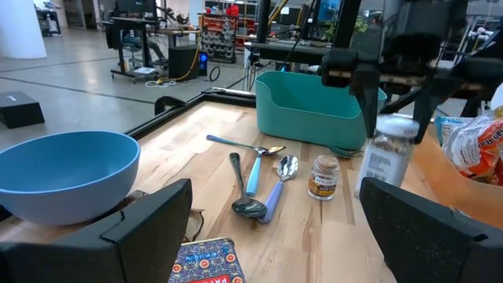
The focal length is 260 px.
which way to nudge the arm for the small spice jar at (x=324, y=177), left or right
right
How much farther forward along the approach axis is the small spice jar at (x=324, y=177) than the fingertips in centimeters?
22.4
